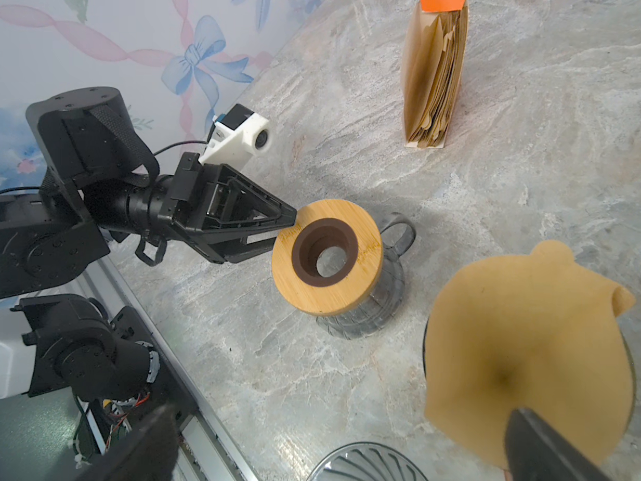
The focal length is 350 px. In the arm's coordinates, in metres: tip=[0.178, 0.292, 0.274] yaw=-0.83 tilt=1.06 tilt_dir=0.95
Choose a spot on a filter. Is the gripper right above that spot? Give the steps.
Filter: at (526, 348)
Going straight down, the gripper lands at: (440, 449)
Gap right in the image ~ 0.069 m
Gap up in the image ~ 0.045 m
Image right, in the arm's axes = (cos(yaw), sin(yaw)) = (cos(-0.83), sin(-0.83)) = (0.675, -0.738)
Image up, in the arm's axes = (-sin(yaw), cos(yaw)) = (0.738, 0.675)
Move = gap right * image right + gap up * image up = 0.069 * (0.675, -0.738) + 0.045 * (0.738, 0.675) = (0.080, -0.021) m
Goal = tip + move = (0.178, 0.292) + (0.080, -0.021) = (0.258, 0.271) m
Length of the move = sqrt(0.080**2 + (-0.021)**2) = 0.083 m
Lined up (within 0.02 m)? 0.083 >= 0.02, so no
